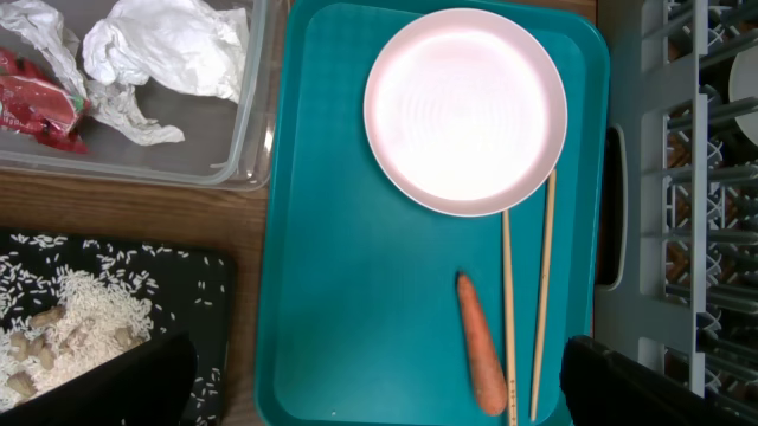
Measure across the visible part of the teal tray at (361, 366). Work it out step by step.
Physical span ≈ 30.1 cm
Opposite edges: (269, 205), (596, 229)
Apparent span = sqrt((596 - 269)^2 + (229 - 205)^2) = 328 px
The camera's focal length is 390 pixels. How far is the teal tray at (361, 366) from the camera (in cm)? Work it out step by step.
Depth = focal length * physical span / apparent span = 390 * 30.1 / 328 = 35.8 cm
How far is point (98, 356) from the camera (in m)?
0.320
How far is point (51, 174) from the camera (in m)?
0.329
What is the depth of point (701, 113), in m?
0.277
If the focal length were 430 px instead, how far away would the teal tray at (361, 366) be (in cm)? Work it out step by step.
Depth = focal length * physical span / apparent span = 430 * 30.1 / 328 = 39.5 cm
